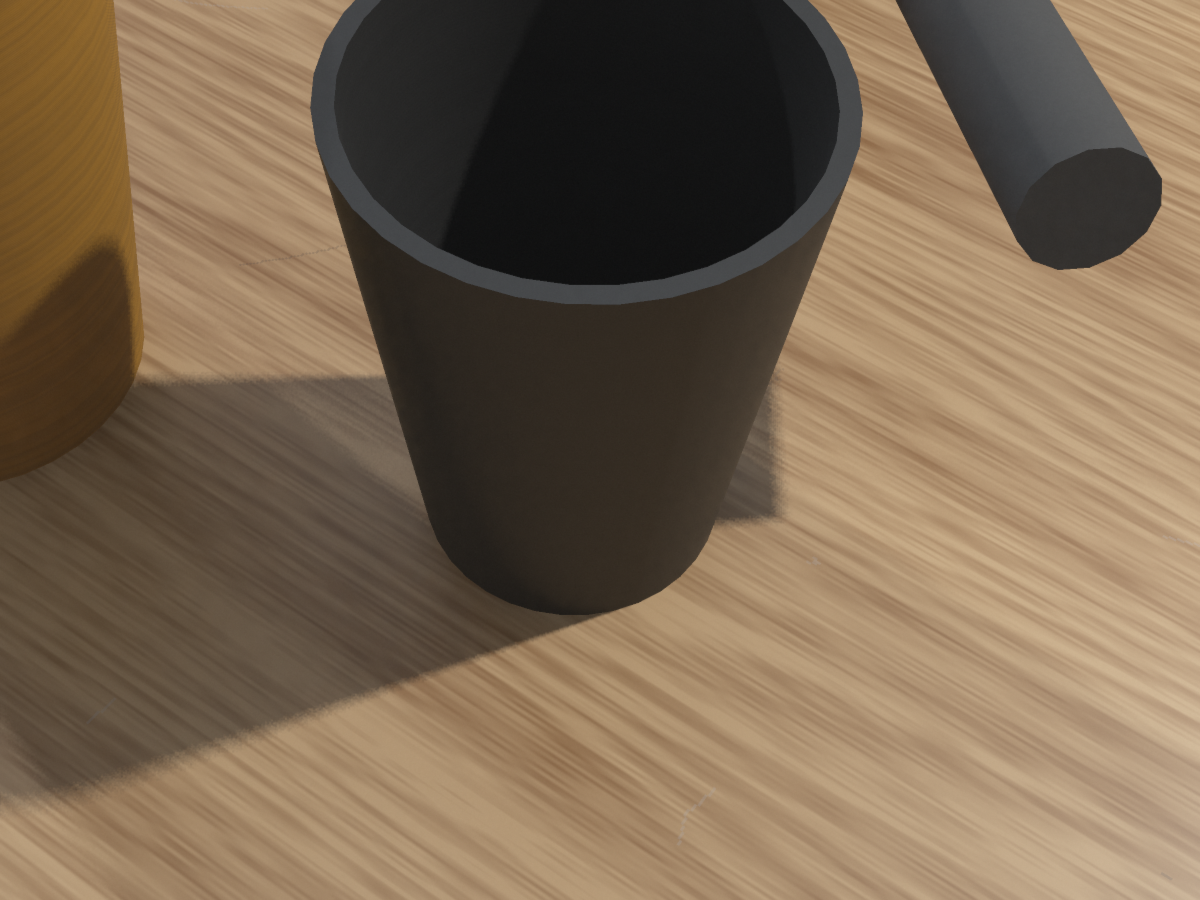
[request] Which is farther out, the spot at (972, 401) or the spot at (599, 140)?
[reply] spot at (972, 401)
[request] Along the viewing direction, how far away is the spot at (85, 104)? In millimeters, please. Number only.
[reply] 254
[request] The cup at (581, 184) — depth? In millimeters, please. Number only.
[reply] 284
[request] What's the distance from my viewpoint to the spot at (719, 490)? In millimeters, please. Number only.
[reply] 278
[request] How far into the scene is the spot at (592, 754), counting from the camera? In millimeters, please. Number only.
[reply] 278
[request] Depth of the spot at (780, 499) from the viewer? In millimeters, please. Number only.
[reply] 307
